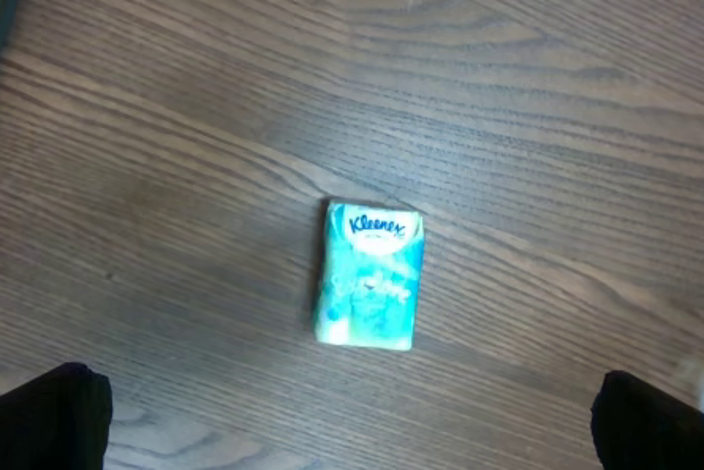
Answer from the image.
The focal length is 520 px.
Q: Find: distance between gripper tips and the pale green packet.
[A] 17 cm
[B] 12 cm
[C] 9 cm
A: A
